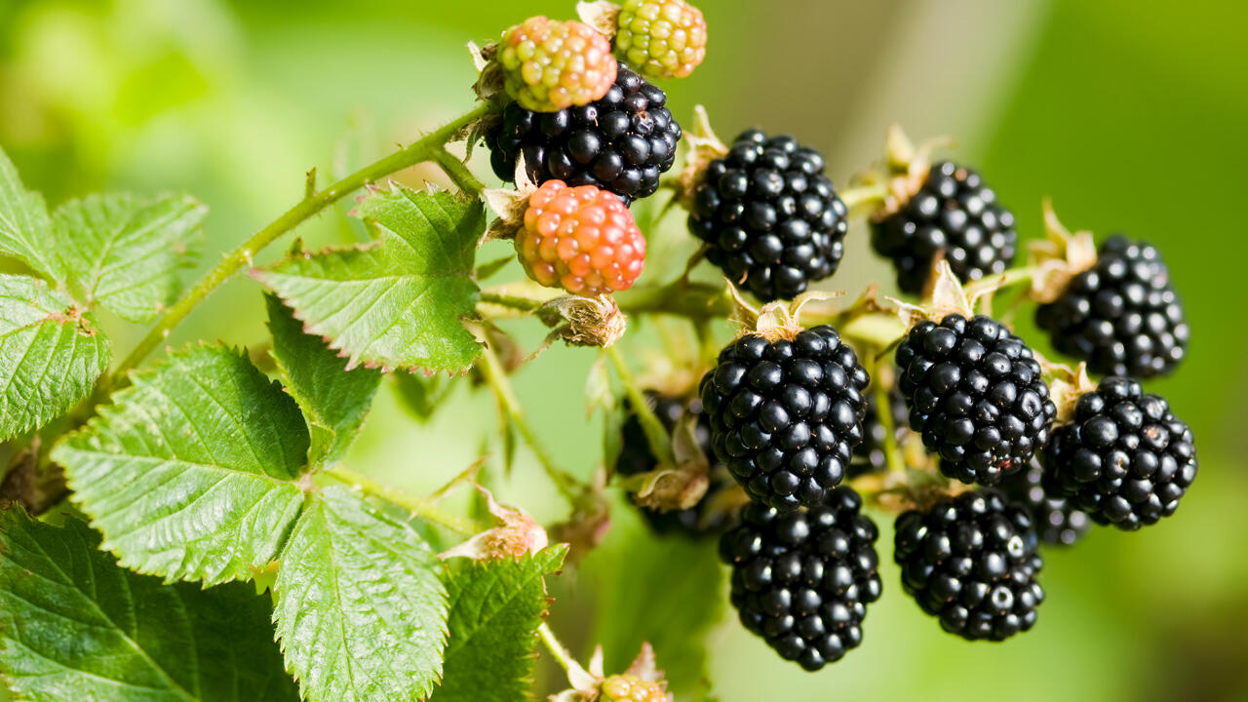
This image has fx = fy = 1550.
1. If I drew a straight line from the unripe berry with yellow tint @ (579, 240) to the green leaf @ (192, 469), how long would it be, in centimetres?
5.6 cm
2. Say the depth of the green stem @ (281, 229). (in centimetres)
19.8 cm
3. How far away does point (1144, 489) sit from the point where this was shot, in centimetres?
21.4 cm
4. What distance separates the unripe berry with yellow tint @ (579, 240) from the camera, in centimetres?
19.1 cm
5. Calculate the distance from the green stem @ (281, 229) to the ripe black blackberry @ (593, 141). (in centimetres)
4.1 cm
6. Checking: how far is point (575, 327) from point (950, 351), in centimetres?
5.0 cm
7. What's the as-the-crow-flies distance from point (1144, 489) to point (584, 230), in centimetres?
8.7 cm
